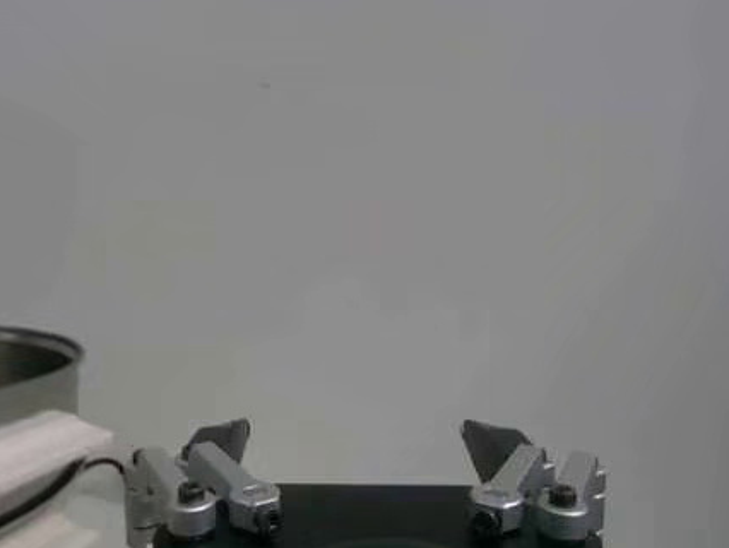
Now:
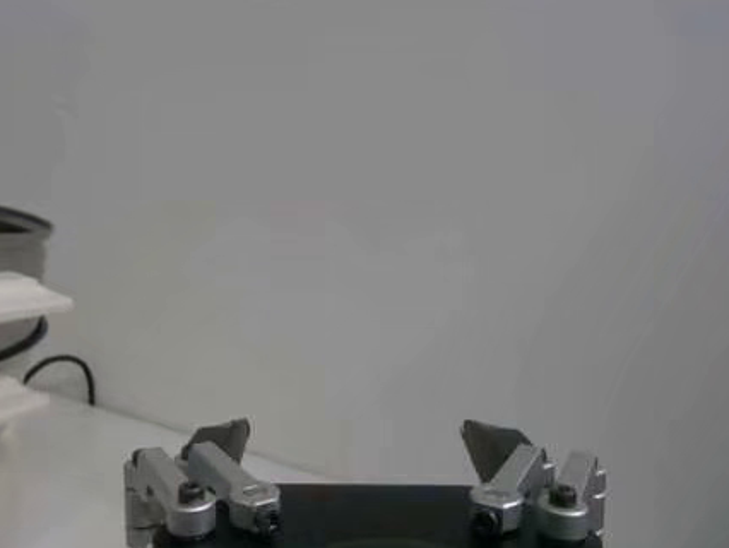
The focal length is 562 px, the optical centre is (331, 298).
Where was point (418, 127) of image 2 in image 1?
[423, 195]
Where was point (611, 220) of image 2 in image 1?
[629, 263]
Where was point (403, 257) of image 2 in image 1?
[425, 323]
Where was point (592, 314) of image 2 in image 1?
[625, 358]
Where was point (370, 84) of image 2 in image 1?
[371, 159]
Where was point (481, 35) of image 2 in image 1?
[473, 100]
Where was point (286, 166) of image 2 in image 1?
[298, 247]
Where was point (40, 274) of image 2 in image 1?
[76, 404]
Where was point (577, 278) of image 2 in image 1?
[604, 324]
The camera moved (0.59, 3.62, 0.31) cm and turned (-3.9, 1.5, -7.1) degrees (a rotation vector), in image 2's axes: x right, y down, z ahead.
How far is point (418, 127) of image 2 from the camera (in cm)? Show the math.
Match in image 1: (423, 195)
Lens distortion: small
Corrected for the turn = (423, 195) rotated by (3.9, -1.5, 7.1) degrees = (424, 167)
Disparity in y = 167 - 127 = 40 px
Pixels from centre = 167 - 298 = -131 px
Depth = (focal length * move down - pixels from centre * move ahead) / disparity = (562 * 3.62 - (-131) * 0.31) / 40 = (2034.44 - (-40.61)) / 40 = 2075.05 / 40 = 51.9 cm
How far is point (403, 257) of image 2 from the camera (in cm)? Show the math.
Match in image 1: (425, 323)
Lens distortion: small
Corrected for the turn = (425, 323) rotated by (3.9, -1.5, 7.1) degrees = (408, 295)
Disparity in y = 295 - 257 = 38 px
Pixels from centre = 295 - 298 = -3 px
Depth = (focal length * move down - pixels from centre * move ahead) / disparity = (562 * 3.62 - (-3) * 0.31) / 38 = (2034.44 - (-0.93)) / 38 = 2035.37 / 38 = 53.6 cm
